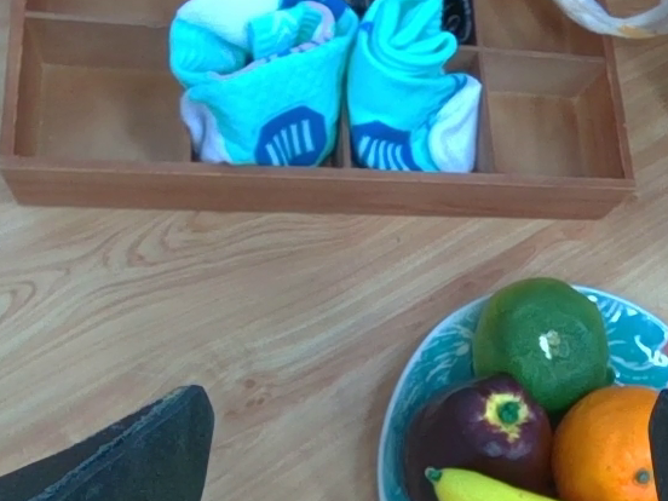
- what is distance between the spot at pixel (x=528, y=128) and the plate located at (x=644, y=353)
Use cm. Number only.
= 16.5
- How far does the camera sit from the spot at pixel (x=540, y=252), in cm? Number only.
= 48.6
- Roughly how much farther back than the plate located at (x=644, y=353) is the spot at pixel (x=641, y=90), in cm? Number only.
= 9.3
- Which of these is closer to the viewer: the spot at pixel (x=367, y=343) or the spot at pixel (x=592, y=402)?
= spot at pixel (x=592, y=402)
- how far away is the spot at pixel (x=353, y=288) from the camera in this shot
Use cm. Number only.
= 46.1
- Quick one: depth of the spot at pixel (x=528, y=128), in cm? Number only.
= 51.3
